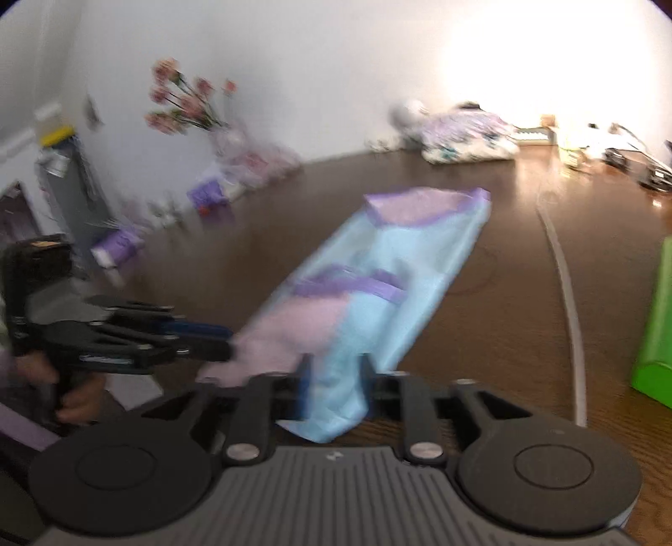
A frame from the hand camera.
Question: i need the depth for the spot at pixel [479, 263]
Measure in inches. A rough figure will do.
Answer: 10 inches

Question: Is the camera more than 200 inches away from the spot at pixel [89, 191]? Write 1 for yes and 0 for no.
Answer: 0

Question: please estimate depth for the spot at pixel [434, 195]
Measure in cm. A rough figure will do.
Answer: 40 centimeters

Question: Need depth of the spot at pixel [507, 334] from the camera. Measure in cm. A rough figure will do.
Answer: 19 centimeters

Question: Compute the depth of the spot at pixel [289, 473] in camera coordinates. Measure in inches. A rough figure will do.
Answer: 2 inches

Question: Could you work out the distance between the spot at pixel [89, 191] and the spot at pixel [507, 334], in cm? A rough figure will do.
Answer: 364 centimeters

